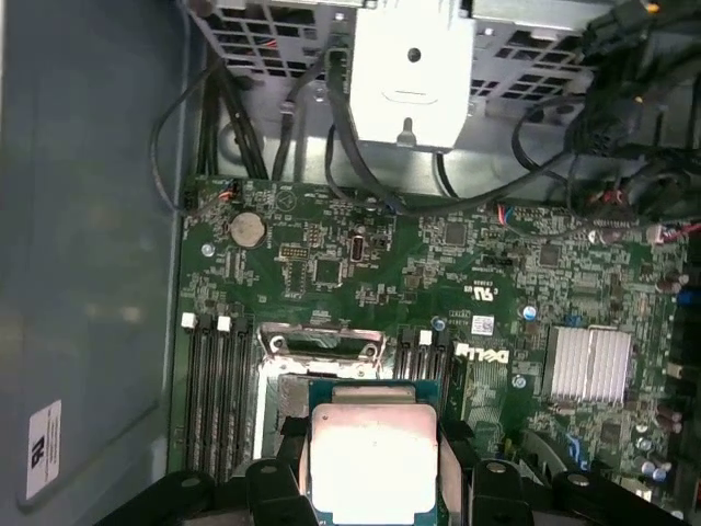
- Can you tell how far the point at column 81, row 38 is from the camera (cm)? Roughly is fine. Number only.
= 15
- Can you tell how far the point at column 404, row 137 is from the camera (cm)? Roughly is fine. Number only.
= 18
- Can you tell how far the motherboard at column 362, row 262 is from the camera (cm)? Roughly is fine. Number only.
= 26
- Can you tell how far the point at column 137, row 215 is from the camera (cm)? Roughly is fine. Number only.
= 21
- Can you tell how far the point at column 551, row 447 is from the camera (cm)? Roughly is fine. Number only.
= 22
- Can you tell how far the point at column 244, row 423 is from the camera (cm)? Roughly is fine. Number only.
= 27
